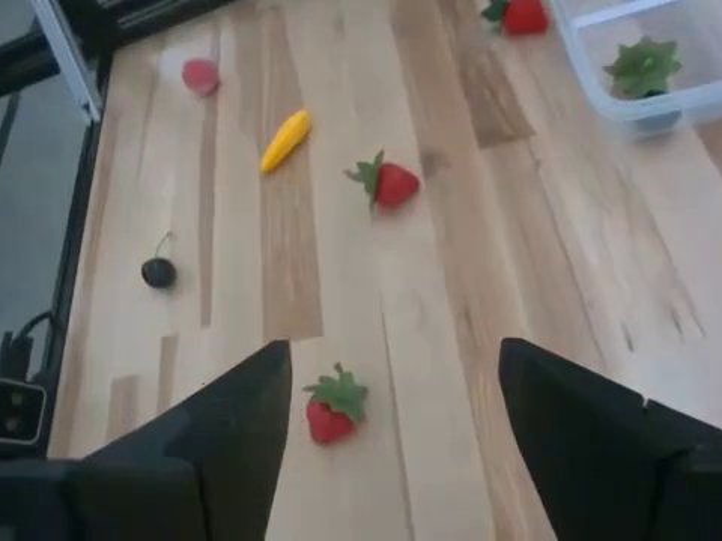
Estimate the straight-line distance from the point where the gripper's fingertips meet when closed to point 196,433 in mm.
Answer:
54

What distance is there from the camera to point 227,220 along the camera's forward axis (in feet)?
1.31

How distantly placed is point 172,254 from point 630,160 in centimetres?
34.6

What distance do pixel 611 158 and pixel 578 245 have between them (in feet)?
0.22

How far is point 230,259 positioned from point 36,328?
0.18m

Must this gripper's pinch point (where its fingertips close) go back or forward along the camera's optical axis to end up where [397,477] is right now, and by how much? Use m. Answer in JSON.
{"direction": "forward", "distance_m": 0.170}

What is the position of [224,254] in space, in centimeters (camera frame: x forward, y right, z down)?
(38.4, -10.8, -1.3)

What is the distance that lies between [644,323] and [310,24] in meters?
0.39

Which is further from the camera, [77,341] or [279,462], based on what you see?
[77,341]

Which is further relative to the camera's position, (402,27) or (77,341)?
(402,27)

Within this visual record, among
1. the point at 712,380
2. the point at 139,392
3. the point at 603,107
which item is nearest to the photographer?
the point at 712,380

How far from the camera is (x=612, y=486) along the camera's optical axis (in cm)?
6.8

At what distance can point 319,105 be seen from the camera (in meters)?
0.42

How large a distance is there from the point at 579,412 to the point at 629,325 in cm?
23.4

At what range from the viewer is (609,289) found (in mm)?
288

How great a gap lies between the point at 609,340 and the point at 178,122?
16.28 inches

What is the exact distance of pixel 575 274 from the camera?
297 millimetres

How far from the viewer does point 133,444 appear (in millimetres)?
61

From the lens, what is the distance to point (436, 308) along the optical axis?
1.031 ft

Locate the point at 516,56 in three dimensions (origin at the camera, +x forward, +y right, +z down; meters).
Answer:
(0.379, 0.120, -0.166)

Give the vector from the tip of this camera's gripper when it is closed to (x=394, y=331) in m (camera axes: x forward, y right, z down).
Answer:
(0.207, 0.014, 0.020)

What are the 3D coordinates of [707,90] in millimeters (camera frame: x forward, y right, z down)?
(271, 191, -99)

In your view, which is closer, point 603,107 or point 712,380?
point 712,380

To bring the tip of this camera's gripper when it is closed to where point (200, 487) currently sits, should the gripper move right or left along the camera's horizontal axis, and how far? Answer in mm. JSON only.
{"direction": "left", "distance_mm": 27}

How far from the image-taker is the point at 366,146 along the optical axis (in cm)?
38.7

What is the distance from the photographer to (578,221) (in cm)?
31.1

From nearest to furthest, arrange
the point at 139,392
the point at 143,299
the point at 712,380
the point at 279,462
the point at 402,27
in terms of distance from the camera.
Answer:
the point at 279,462, the point at 712,380, the point at 139,392, the point at 143,299, the point at 402,27
